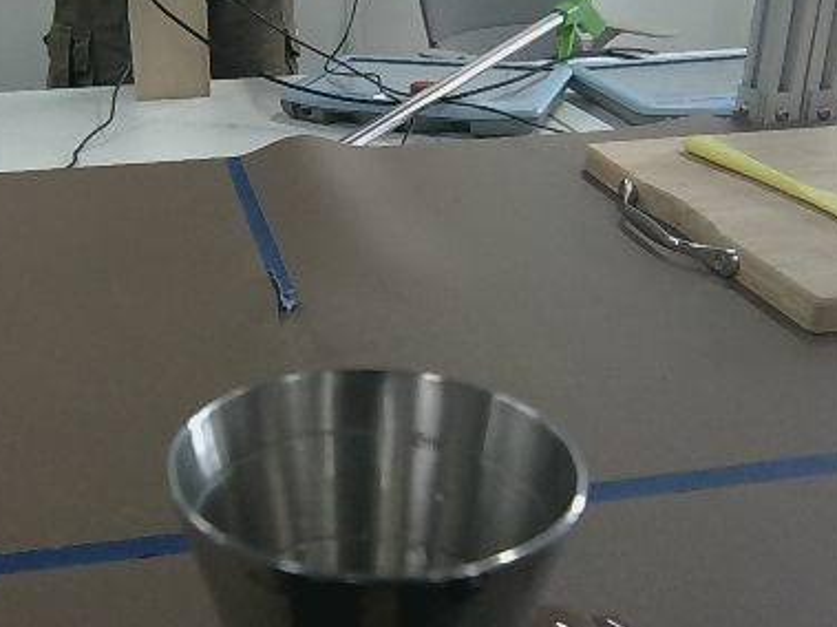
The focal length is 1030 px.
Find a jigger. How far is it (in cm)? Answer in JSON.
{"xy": [380, 515], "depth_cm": 20.7}
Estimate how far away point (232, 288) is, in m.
0.49
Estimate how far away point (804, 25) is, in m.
0.69
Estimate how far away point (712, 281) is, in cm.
48.7
